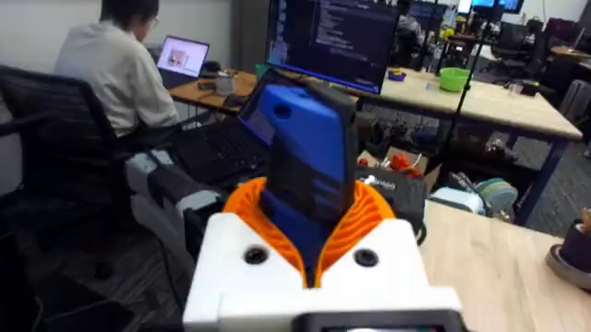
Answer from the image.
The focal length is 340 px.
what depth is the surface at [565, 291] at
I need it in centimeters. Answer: Its depth is about 65.9 centimeters.
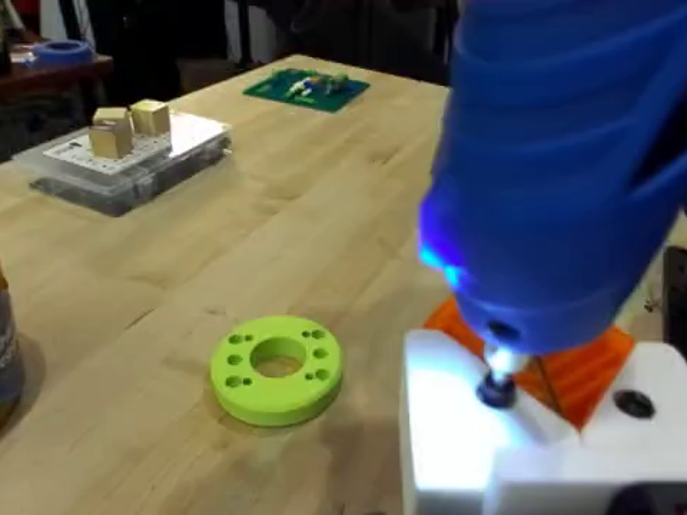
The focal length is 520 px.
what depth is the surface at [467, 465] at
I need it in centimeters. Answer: Its depth is about 7.9 centimeters.
